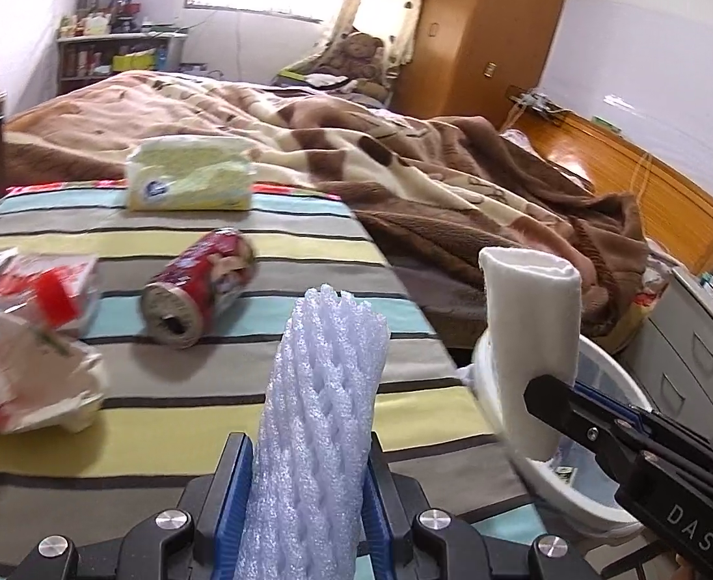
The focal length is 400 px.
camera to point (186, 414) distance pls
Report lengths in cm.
20.0 centimetres.

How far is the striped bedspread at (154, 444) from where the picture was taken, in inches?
7.0 inches.

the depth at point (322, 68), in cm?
229.2 centimetres.

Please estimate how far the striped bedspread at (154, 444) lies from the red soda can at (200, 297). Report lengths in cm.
9.0 centimetres.

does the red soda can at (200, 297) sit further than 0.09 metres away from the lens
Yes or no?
Yes.

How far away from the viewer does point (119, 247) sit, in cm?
30.8 centimetres.

